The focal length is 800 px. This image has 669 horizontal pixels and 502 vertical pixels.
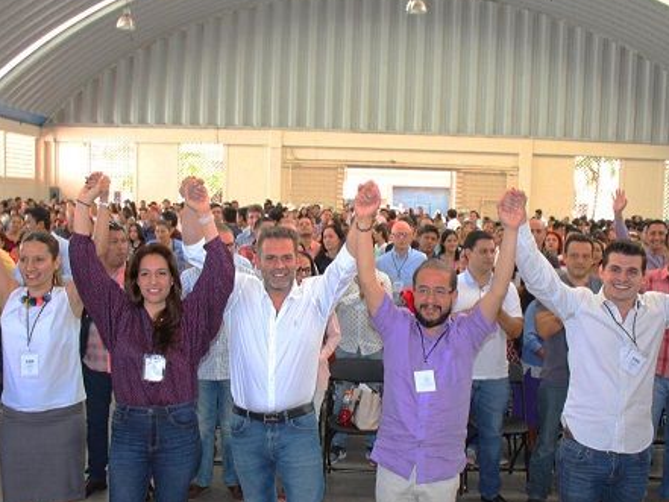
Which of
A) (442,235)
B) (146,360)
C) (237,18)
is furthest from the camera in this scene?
(237,18)

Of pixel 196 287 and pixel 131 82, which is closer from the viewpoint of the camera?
pixel 196 287

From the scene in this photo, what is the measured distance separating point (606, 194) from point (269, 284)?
22598 millimetres

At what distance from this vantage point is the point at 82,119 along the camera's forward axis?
77.8 ft

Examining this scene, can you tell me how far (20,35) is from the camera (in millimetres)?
17794

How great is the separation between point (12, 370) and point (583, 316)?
8.22ft

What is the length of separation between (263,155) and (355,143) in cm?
271

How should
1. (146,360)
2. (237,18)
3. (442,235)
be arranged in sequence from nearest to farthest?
(146,360) → (442,235) → (237,18)

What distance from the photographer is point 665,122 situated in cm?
2390

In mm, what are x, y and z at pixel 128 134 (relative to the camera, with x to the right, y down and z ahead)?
(-6107, -3454, 23595)

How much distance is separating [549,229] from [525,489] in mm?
5119

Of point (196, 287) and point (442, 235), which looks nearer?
point (196, 287)

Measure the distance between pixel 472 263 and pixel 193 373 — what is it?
8.23 feet

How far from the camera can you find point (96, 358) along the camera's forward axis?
5.17 metres

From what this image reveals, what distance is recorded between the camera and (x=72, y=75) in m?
22.3

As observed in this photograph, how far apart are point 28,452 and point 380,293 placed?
1677 mm

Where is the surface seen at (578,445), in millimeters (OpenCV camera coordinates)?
(1052, 838, 3451)

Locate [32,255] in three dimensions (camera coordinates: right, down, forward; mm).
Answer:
(-1323, 20, 3466)

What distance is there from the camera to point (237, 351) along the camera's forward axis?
3585 mm

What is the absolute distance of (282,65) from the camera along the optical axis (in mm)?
23308

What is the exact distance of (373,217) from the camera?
3382 mm

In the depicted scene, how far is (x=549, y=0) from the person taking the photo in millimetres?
21830

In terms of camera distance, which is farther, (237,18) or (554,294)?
(237,18)
